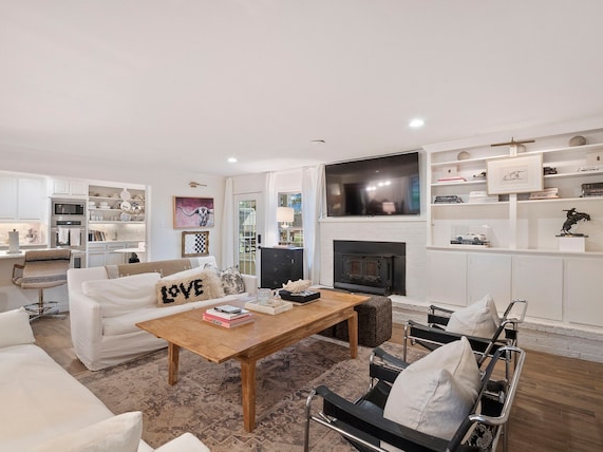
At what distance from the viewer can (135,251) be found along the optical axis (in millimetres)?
5646

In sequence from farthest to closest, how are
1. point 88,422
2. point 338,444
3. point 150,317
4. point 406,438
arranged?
point 150,317 → point 338,444 → point 88,422 → point 406,438

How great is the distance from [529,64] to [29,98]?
3857 millimetres

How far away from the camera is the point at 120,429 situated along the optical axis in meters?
0.87

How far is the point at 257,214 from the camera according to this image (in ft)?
21.8

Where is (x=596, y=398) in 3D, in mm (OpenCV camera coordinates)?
(2198, 1290, 2450)

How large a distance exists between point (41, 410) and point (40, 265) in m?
3.29

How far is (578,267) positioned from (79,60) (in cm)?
476

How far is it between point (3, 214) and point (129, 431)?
530 centimetres

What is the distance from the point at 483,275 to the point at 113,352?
4035mm

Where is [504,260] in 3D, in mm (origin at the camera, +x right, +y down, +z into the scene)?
(2356, 399, 3782)

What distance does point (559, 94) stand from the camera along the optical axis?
270 cm

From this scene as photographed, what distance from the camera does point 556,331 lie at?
11.1ft

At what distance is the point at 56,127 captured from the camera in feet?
11.1

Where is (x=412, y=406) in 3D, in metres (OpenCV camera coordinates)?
(0.41, 0.67, 1.20)

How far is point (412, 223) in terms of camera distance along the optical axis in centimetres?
467

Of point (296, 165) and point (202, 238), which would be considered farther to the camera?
point (202, 238)

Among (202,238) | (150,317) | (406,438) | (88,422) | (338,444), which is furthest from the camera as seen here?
(202,238)

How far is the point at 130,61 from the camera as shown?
6.75ft

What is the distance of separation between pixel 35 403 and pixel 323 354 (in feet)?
7.37

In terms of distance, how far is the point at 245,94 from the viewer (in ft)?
8.60

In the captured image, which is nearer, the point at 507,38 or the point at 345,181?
the point at 507,38
